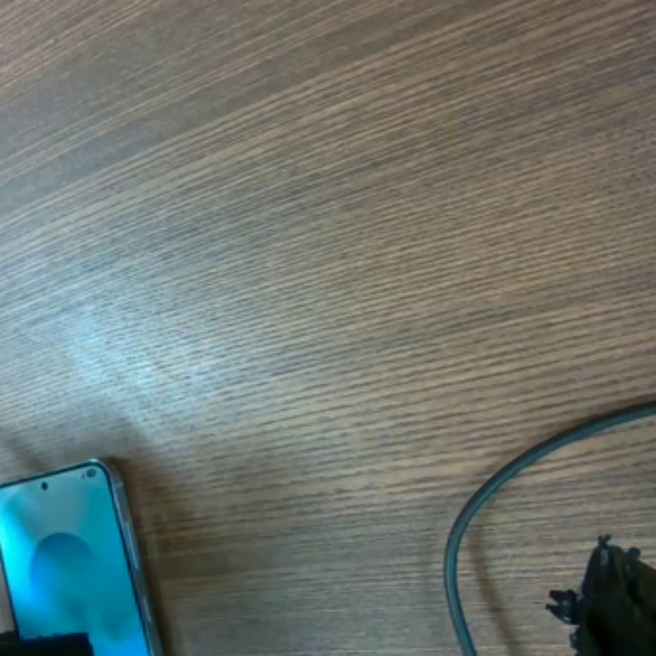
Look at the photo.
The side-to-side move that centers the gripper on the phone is 8.9 cm left.
